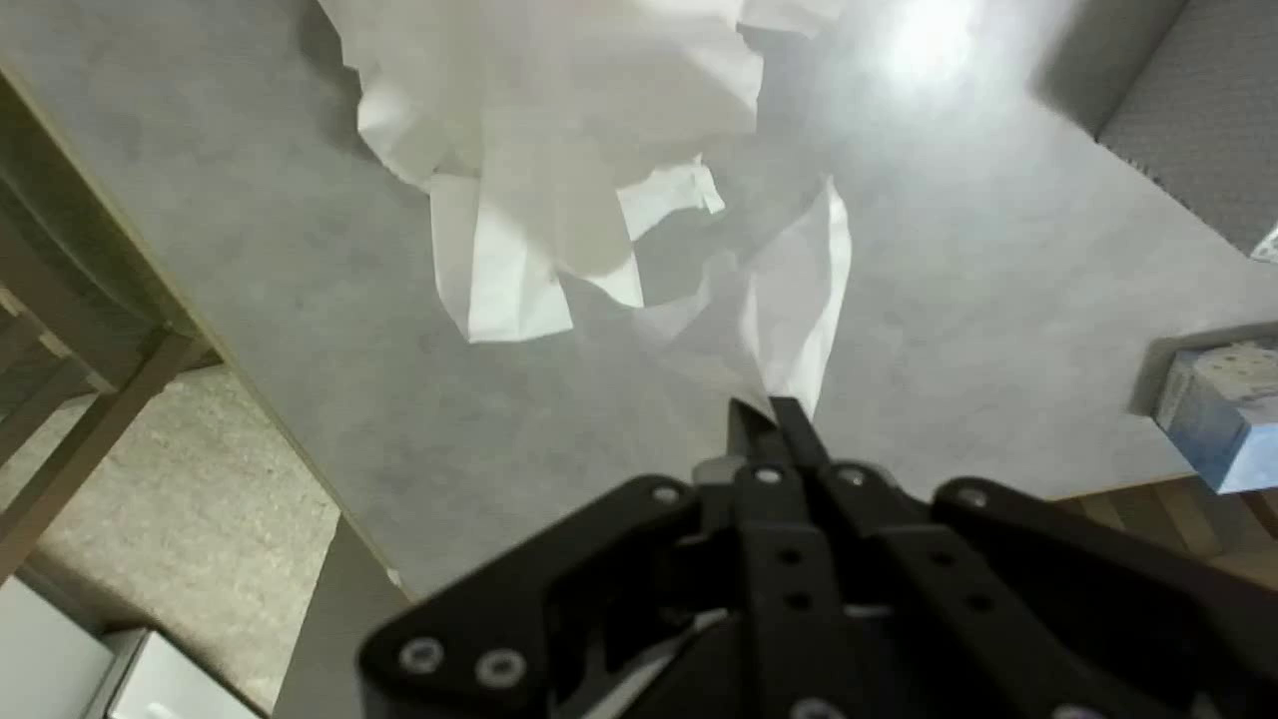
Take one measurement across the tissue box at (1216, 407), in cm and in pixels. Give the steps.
Physical span ≈ 10.2 cm
Endpoints: (1216, 348), (1216, 490)
Span in pixels = 490 - 348 = 142 px
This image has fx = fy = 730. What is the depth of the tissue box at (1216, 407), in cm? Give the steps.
Distance = focal length * physical span / span in pixels = 730 * 10.2 / 142 = 52.4 cm
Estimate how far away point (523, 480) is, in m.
0.62
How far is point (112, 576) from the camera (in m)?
2.10
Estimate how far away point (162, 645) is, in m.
2.25
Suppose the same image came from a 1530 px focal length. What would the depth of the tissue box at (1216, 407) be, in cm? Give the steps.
Distance = focal length * physical span / span in pixels = 1530 * 10.2 / 142 = 109.9 cm
